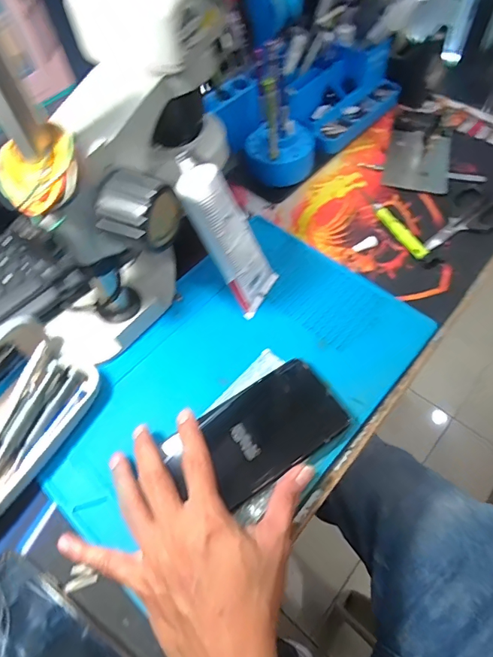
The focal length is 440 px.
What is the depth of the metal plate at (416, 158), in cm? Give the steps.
Edges: (384, 163), (449, 163)
Actual span ≈ 8.0 cm
Span in pixels = 449 - 384 = 65 px
Depth = focal length · actual span / span in pixels = 440 · 8.0 / 65 = 54.2 cm
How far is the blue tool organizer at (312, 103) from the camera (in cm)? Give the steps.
Edges: (228, 142), (399, 89)
Actual span ≈ 22.4 cm
Span in pixels = √((399 - 228)² + (142 - 89)²) = 179 px
Depth = focal length · actual span / span in pixels = 440 · 22.4 / 179 = 55.1 cm
